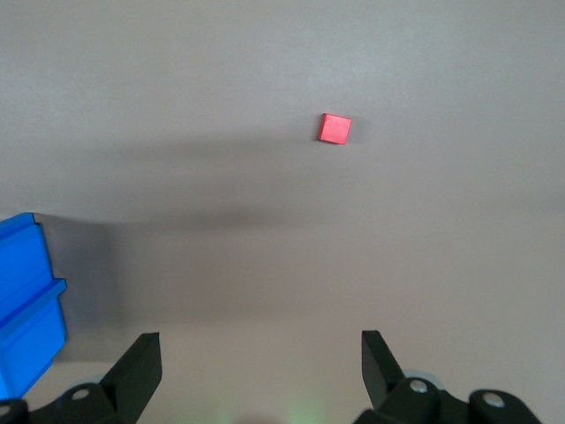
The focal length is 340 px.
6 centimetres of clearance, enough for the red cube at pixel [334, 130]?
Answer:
yep
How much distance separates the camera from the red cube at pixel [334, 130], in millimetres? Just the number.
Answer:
455
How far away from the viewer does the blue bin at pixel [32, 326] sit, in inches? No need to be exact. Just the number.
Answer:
20
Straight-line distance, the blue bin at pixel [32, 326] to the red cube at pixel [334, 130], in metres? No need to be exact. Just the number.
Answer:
0.52
